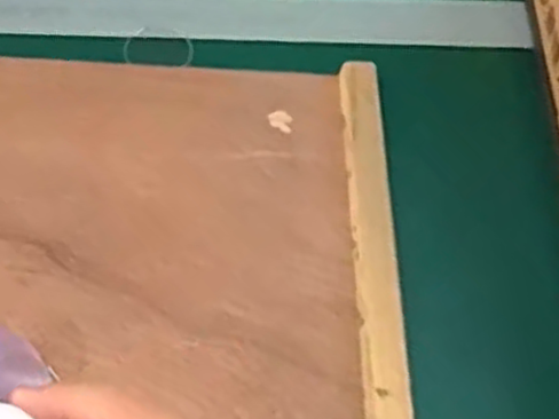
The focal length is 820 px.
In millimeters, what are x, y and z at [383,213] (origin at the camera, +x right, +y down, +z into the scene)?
(53, 2, 473)

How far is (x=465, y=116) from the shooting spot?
1.790 feet

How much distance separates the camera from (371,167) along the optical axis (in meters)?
0.484

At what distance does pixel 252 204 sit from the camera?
482mm

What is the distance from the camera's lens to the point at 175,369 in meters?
0.429

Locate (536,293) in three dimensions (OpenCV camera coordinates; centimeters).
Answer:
(13.3, 4.4, 48.8)

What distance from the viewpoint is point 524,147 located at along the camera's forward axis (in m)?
0.545

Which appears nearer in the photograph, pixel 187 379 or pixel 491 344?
pixel 187 379

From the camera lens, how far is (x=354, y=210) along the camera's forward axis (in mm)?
478

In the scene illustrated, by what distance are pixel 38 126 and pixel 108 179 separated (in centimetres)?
5.9

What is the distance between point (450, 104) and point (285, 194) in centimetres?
13.0

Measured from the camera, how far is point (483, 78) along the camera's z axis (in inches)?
21.97

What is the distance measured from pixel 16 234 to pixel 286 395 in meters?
0.171

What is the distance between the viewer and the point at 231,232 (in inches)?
18.64

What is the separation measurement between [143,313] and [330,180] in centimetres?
13.3

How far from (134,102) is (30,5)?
11.7 cm

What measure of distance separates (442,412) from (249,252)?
0.128 metres

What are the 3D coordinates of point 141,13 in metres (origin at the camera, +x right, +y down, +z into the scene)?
(-0.093, -0.133, 0.543)

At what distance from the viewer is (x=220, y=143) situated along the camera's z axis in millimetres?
496
